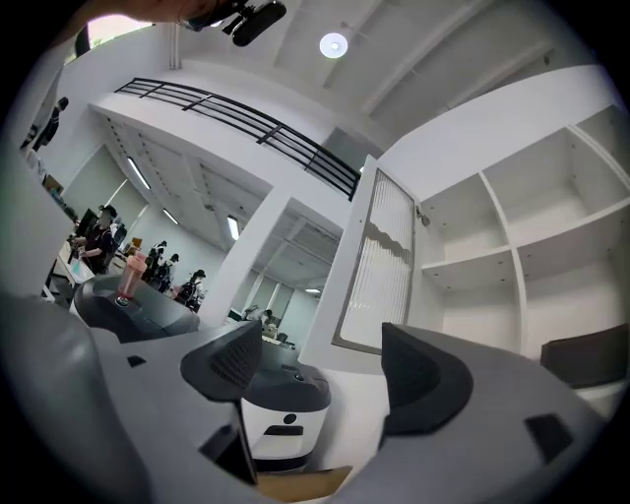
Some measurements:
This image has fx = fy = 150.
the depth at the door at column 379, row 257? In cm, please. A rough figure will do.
36 centimetres.

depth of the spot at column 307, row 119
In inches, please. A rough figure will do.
104 inches.

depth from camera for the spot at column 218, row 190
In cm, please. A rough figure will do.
231 centimetres.

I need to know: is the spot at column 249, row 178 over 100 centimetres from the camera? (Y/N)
Y.

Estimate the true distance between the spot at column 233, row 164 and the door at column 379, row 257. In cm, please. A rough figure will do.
172 centimetres.

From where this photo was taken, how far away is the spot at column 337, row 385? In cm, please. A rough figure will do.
71 centimetres.

